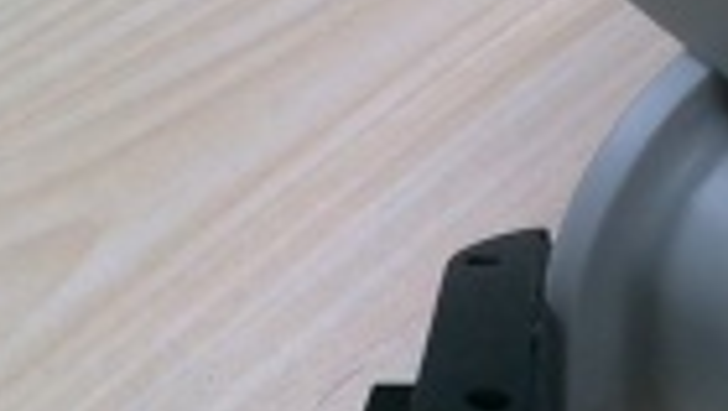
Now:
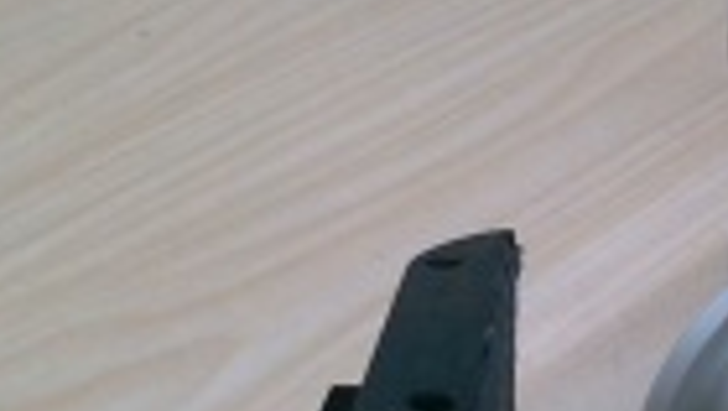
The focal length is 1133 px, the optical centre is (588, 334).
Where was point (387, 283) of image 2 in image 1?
[288, 139]
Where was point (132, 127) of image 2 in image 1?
out of view
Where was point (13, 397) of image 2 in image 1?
out of view
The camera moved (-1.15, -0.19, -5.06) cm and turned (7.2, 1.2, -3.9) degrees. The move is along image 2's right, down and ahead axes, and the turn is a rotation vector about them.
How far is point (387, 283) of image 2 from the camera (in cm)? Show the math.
Match in image 1: (288, 139)
Lens distortion: small
With the camera's turn undone = (288, 139) rotated by (-7.2, -1.2, 3.9) degrees = (276, 262)
Parallax in x = 276 - 387 = -111 px
Pixels from centre = 276 - 588 = -312 px
Depth = (focal length * move right - pixels from centre * move ahead) / parallax = (1133 * (-1.15) - (-312) * (-5.06)) / (-111) = (-1302.95 - 1578.72) / (-111) = -2881.67 / (-111) = 26.0 cm
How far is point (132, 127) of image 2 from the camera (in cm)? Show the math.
Match in image 1: out of view, so can't triangulate
Depth ≈ 29.9 cm
